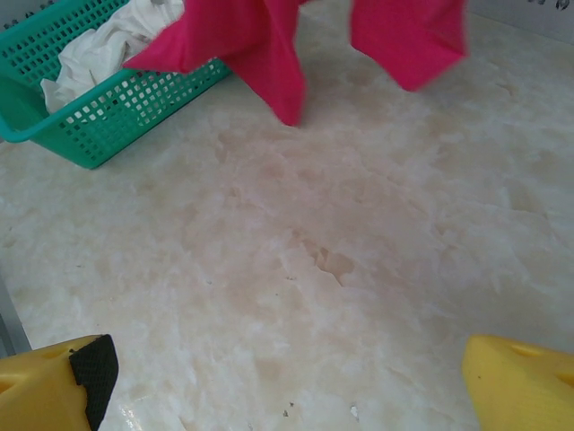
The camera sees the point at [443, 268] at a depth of 326 mm.
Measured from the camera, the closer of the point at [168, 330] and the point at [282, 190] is the point at [168, 330].
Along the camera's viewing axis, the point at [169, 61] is 399 mm out.
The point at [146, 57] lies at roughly 395 mm from the camera.
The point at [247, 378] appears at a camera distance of 305 mm.
